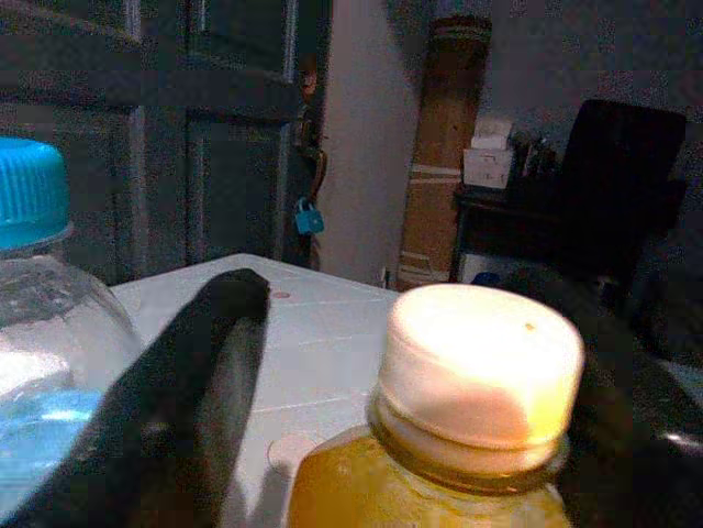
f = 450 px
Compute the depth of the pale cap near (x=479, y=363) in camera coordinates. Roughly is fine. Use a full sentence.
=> From where the picture was taken, the pale cap near (x=479, y=363) is about 0.06 m away.
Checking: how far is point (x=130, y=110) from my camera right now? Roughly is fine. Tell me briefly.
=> The camera depth at point (x=130, y=110) is 0.53 m.
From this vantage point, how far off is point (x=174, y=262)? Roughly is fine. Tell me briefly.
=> The photo places point (x=174, y=262) at a depth of 0.64 m.
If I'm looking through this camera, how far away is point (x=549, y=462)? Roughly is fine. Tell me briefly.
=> Point (x=549, y=462) is at a depth of 0.06 m.
